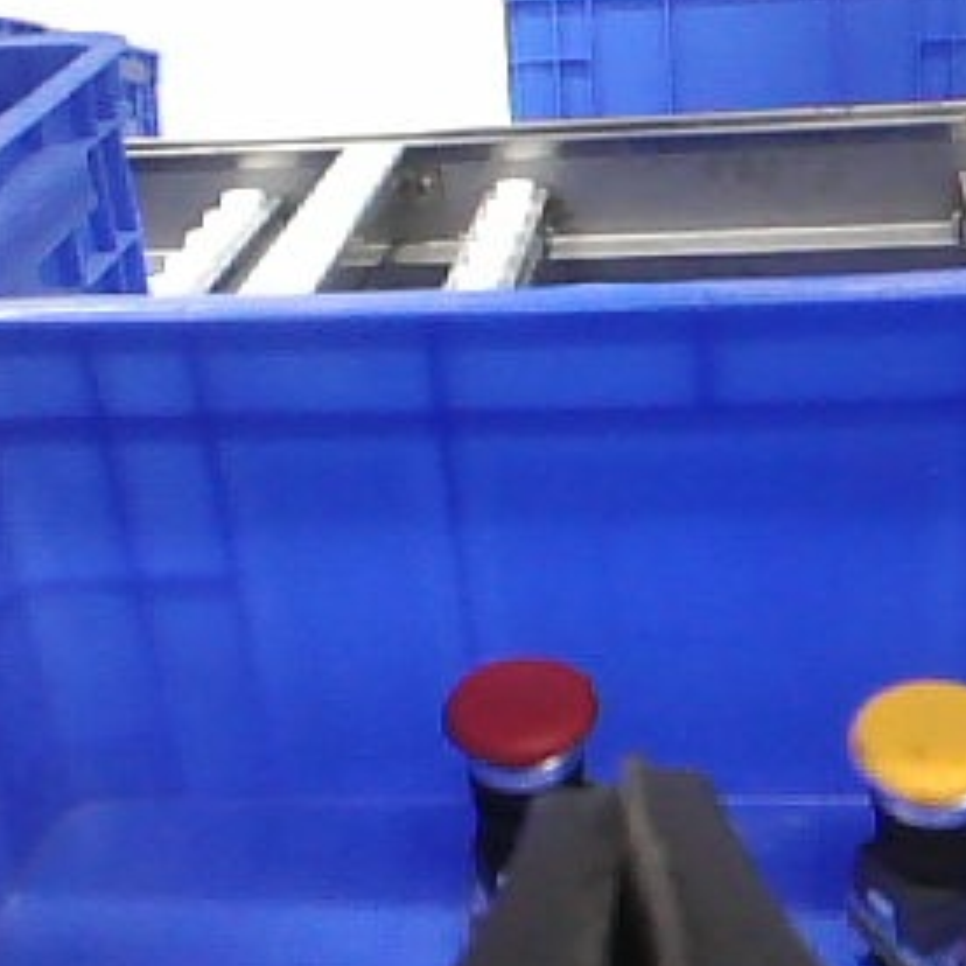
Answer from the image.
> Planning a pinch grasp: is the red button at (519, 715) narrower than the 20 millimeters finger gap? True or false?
False
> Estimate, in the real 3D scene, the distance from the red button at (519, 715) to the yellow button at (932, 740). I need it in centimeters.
9.7
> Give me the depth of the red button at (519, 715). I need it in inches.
16.1
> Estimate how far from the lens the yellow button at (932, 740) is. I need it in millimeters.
385
